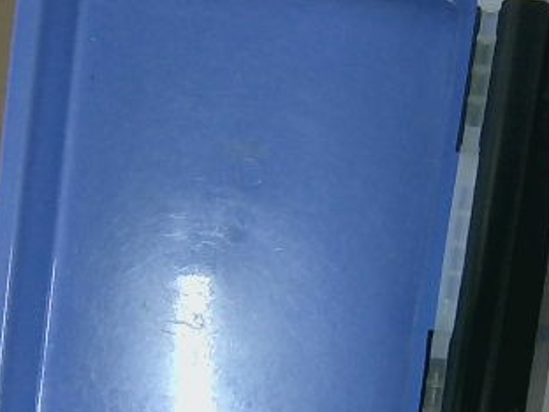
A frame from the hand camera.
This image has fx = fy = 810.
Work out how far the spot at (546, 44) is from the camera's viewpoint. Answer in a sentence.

In this image, the depth of the spot at (546, 44) is roughly 30 centimetres.

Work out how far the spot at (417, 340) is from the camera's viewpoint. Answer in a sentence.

In this image, the depth of the spot at (417, 340) is roughly 46 centimetres.

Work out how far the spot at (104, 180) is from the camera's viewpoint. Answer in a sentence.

In this image, the depth of the spot at (104, 180) is roughly 49 centimetres.

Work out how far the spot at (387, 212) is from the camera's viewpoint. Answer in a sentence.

In this image, the depth of the spot at (387, 212) is roughly 47 centimetres.

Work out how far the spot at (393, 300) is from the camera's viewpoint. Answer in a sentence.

In this image, the depth of the spot at (393, 300) is roughly 46 centimetres.

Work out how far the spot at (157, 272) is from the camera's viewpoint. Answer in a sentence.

In this image, the depth of the spot at (157, 272) is roughly 48 centimetres.

